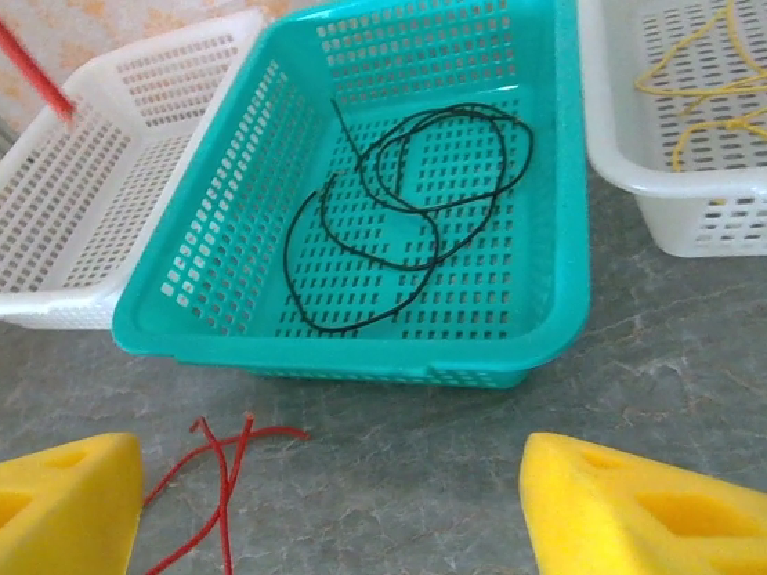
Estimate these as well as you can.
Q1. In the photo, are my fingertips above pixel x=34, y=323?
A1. no

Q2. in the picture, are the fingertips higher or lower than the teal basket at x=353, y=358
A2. lower

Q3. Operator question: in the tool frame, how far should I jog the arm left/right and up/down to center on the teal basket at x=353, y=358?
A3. 10 millimetres right / 75 millimetres down

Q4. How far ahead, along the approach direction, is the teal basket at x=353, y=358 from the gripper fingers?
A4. 129 millimetres

